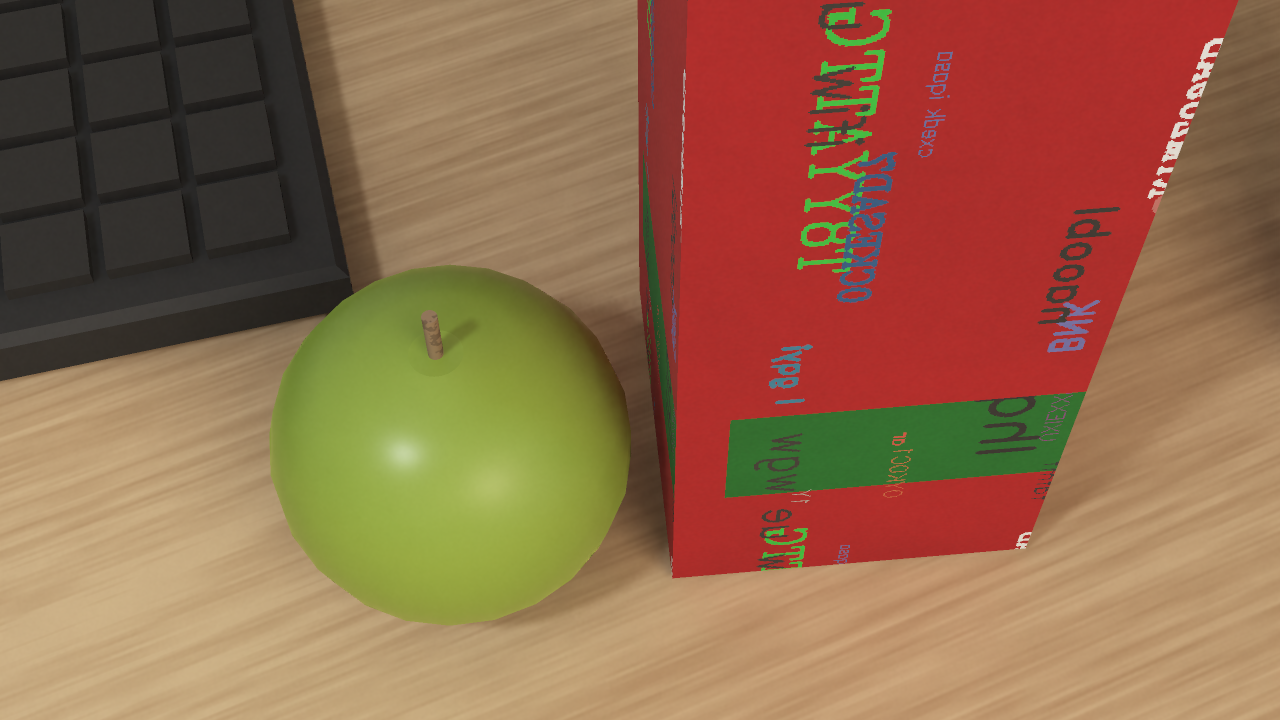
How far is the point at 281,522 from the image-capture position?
328 millimetres

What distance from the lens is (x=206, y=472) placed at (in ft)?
1.096

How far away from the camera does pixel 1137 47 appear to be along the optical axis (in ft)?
0.697

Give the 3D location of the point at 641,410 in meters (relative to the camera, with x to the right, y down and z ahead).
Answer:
(0.000, 0.010, 0.341)

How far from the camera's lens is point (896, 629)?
1.037ft

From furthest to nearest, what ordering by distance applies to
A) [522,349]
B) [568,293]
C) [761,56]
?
1. [568,293]
2. [522,349]
3. [761,56]

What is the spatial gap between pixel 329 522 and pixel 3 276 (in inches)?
3.93

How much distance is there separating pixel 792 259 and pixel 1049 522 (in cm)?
11.0

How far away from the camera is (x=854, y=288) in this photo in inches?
9.81

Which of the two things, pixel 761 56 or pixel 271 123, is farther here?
pixel 271 123

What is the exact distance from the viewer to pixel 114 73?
0.366 meters

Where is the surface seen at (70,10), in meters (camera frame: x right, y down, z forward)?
(-0.121, -0.075, 0.380)

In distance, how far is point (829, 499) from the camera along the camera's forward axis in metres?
0.301

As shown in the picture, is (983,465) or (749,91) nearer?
(749,91)

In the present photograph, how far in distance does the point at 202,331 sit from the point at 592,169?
87 millimetres

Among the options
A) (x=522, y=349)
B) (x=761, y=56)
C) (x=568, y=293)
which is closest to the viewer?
(x=761, y=56)

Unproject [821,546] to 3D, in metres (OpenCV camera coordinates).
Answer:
(0.032, 0.033, 0.315)

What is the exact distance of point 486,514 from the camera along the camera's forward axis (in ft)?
0.908

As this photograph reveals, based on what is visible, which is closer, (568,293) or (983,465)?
(983,465)

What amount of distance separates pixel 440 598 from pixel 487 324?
1.75 inches

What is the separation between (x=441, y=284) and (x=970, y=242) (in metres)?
0.092

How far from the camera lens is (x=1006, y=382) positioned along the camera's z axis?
274 mm

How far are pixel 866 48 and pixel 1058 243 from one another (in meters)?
0.052
